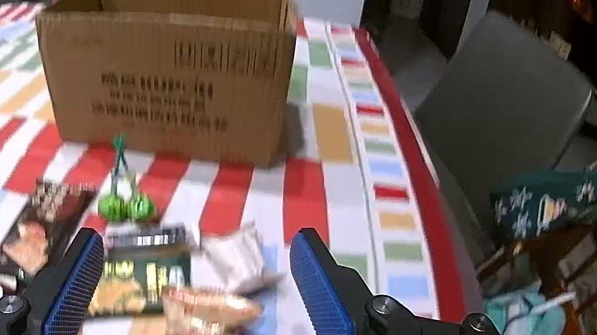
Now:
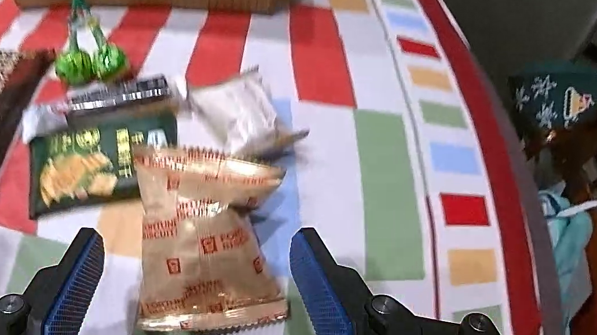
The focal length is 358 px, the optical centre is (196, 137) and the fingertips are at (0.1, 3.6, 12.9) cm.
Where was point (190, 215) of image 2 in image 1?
[199, 333]
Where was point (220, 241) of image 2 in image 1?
out of view
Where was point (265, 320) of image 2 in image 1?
out of view
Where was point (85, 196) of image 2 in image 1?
[122, 311]
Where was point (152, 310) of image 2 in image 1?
out of view
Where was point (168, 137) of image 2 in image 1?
[184, 273]
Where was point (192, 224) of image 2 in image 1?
out of view
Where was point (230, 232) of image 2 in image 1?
out of view
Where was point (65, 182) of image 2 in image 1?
[106, 299]
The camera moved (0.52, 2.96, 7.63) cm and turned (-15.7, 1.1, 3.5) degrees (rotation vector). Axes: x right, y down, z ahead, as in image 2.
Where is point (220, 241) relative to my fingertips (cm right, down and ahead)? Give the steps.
In image 1: out of view, so can't triangulate
Depth by eye ~ 13.6 cm
Right of the camera = (x - centre x) * depth / focal length = (220 - 196) * 13.6 / 358 = 0.9 cm
Down from the camera = (y - centre y) * depth / focal length = (241 - 137) * 13.6 / 358 = 4.0 cm
Offset = (right, down, depth) - fingertips = (0.9, 4.0, 13.6) - (0.1, 3.6, 12.9) = (0.8, 0.4, 0.7) cm
Between the fingers? maybe
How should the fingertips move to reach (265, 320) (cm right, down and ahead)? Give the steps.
In image 1: out of view, so can't triangulate
Depth by eye ~ 14.4 cm
Right of the camera ~ 3.1 cm
Down from the camera ~ 8.3 cm
Offset = (right, down, depth) - fingertips = (3.1, 8.3, 14.4) - (0.1, 3.6, 12.9) = (3.0, 4.7, 1.5) cm
Between the fingers? no
